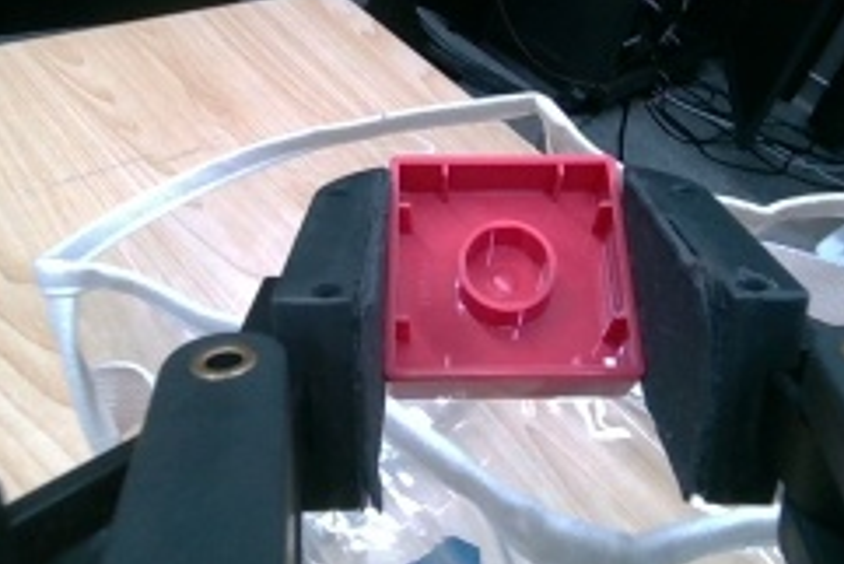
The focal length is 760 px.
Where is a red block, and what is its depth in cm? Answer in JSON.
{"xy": [506, 274], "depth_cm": 9.8}
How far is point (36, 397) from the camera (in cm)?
33.8
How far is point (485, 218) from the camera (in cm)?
10.4
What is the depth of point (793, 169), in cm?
192.1
